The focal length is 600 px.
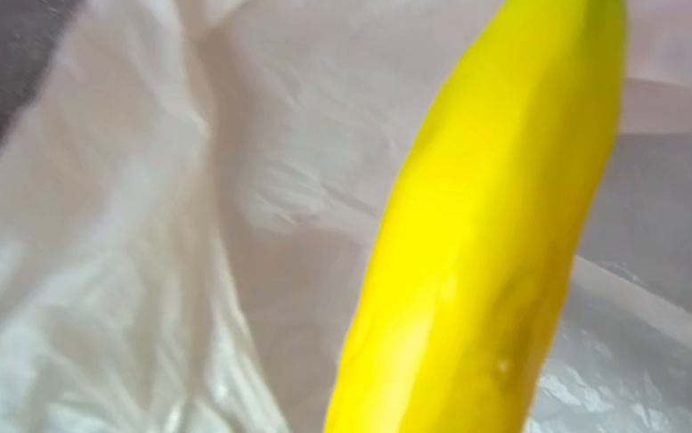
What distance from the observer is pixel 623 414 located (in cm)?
25.6

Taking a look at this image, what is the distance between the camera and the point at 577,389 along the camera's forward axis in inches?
10.43

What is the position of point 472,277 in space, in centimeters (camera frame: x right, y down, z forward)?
(1.5, 0.7, 7.0)

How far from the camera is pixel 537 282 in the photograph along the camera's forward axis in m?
0.07

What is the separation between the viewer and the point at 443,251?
0.236 ft

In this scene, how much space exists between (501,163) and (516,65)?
0.01 m

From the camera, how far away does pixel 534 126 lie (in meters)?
0.07

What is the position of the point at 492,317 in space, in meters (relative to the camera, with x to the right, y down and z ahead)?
(0.018, 0.011, 0.071)

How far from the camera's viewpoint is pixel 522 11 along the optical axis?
7.7cm

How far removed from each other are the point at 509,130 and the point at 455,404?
0.03 m

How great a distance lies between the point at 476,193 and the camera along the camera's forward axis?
7.1cm

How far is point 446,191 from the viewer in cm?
7.3

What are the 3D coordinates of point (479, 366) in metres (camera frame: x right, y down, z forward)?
(0.016, 0.017, 0.071)

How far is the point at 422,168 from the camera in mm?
77
